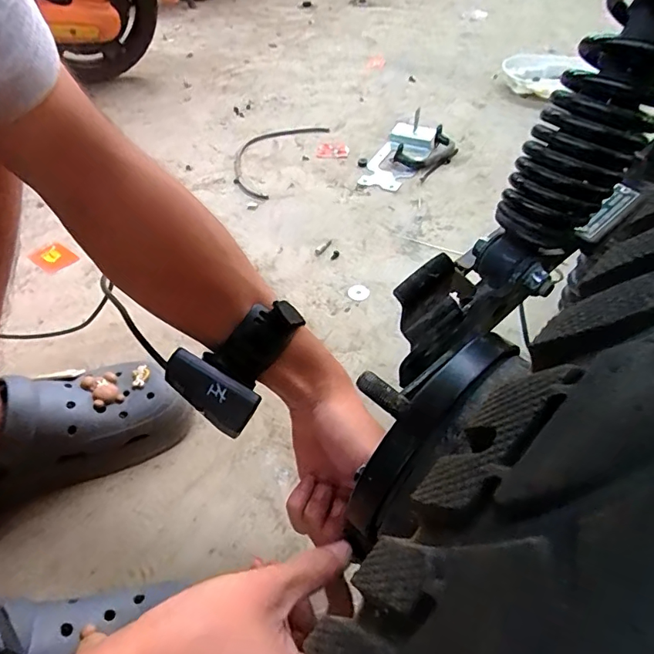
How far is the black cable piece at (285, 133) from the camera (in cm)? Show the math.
Edges: (317, 126), (252, 198)
True size ≈ 20.2 cm
Size in the image = sqrt((317 - 252)^2 + (198 - 126)^2) = 97 px
Focal length ≈ 470 px
Depth = focal length * true size / size in the image = 470 * 20.2 / 97 = 97.9 cm
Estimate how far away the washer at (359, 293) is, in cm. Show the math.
Edges: (346, 292), (370, 292)
True size ≈ 3.3 cm
Size in the image = 370 - 346 = 24 px
Depth = focal length * true size / size in the image = 470 * 3.3 / 24 = 64.6 cm
